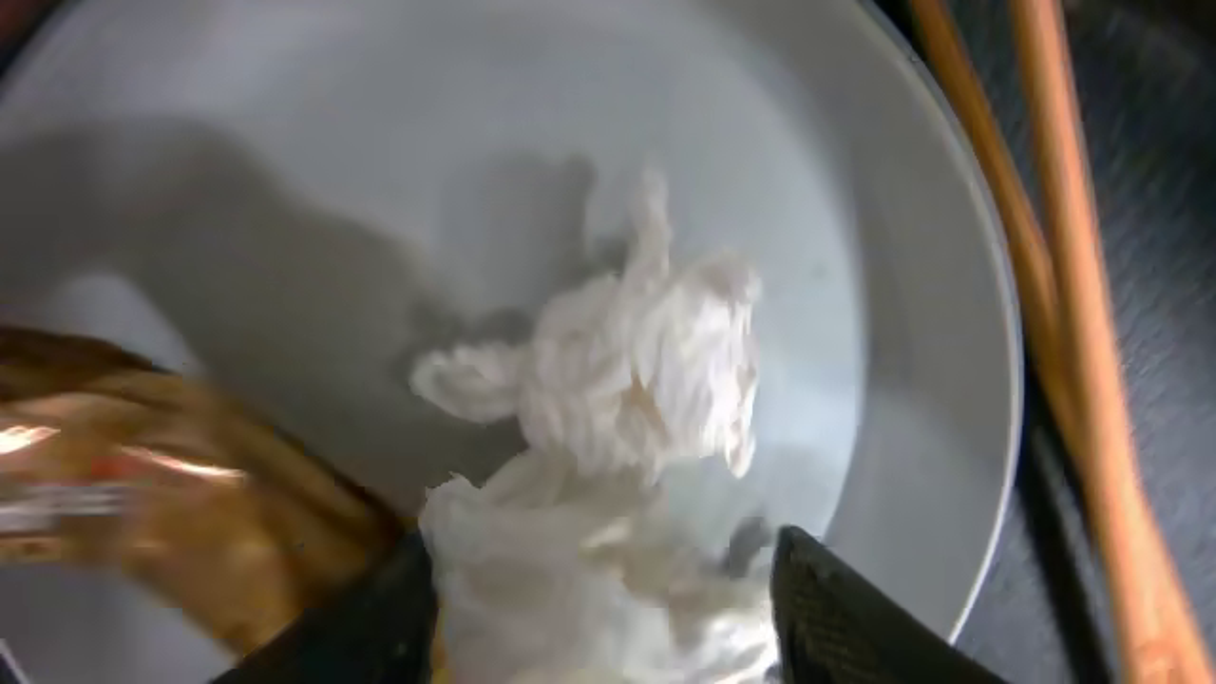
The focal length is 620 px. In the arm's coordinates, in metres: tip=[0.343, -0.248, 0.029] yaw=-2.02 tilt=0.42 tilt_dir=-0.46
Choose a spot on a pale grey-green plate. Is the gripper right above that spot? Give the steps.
Pale grey-green plate: at (855, 228)
Where the gripper would land: (603, 538)
Error right in the image ≈ 0.052 m
Error up in the image ≈ 0.056 m
Image right, in the arm's axes = (cos(yaw), sin(yaw)) = (cos(-2.02), sin(-2.02)) = (-0.434, -0.901)
Image up, in the arm's axes = (-sin(yaw), cos(yaw)) = (0.901, -0.434)
Move = error right · image right + error up · image up = 0.052 · (-0.434, -0.901) + 0.056 · (0.901, -0.434) = (0.028, -0.071) m
Goal = tip + move = (0.343, -0.248) + (0.028, -0.071) = (0.371, -0.319) m
Distance to move = √(0.028² + (-0.071)²) = 0.076 m
Lined up (within 0.02 m)? 0.076 ≥ 0.02, so no
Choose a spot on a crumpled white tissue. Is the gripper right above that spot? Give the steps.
Crumpled white tissue: at (627, 407)
Where the gripper would land: (603, 538)
Error right in the image ≈ 0.004 m
Error up in the image ≈ 0.021 m
Image right, in the arm's axes = (cos(yaw), sin(yaw)) = (cos(-2.02), sin(-2.02)) = (-0.434, -0.901)
Image up, in the arm's axes = (-sin(yaw), cos(yaw)) = (0.901, -0.434)
Move = error right · image right + error up · image up = 0.004 · (-0.434, -0.901) + 0.021 · (0.901, -0.434) = (0.017, -0.013) m
Goal = tip + move = (0.343, -0.248) + (0.017, -0.013) = (0.360, -0.261) m
Distance to move = √(0.017² + (-0.013)²) = 0.021 m
Lined up (within 0.02 m)? 0.021 ≥ 0.02, so no
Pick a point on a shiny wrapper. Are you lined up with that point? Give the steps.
Shiny wrapper: at (154, 496)
Where the gripper would land: (603, 538)
Error right in the image ≈ -0.078 m
Error up in the image ≈ 0.006 m
Image right, in the arm's axes = (cos(yaw), sin(yaw)) = (cos(-2.02), sin(-2.02)) = (-0.434, -0.901)
Image up, in the arm's axes = (-sin(yaw), cos(yaw)) = (0.901, -0.434)
Move = error right · image right + error up · image up = -0.078 · (-0.434, -0.901) + 0.006 · (0.901, -0.434) = (0.039, 0.068) m
Goal = tip + move = (0.343, -0.248) + (0.039, 0.068) = (0.382, -0.180) m
Distance to move = √(0.039² + 0.068²) = 0.078 m
Lined up (within 0.02 m)? 0.078 ≥ 0.02, so no
